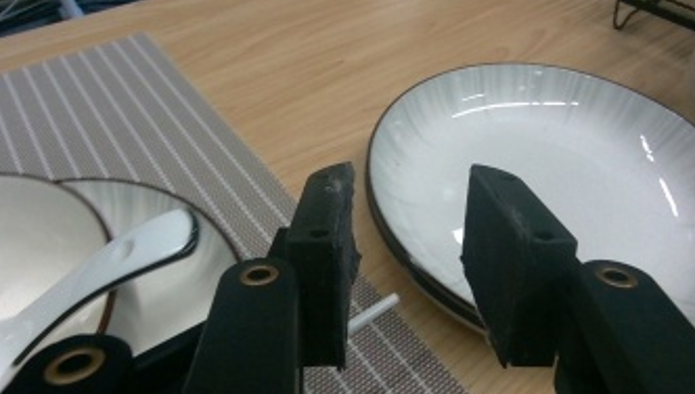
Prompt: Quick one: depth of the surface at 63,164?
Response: The surface at 63,164 sits about 10.7 inches away.

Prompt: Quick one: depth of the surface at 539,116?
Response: The surface at 539,116 sits about 10.5 inches away.

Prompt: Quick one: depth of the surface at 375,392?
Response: The surface at 375,392 sits about 7.1 inches away.

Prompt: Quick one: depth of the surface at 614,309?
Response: The surface at 614,309 sits about 2.4 inches away.

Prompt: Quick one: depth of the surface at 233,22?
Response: The surface at 233,22 sits about 15.1 inches away.

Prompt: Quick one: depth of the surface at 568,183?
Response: The surface at 568,183 sits about 9.5 inches away.

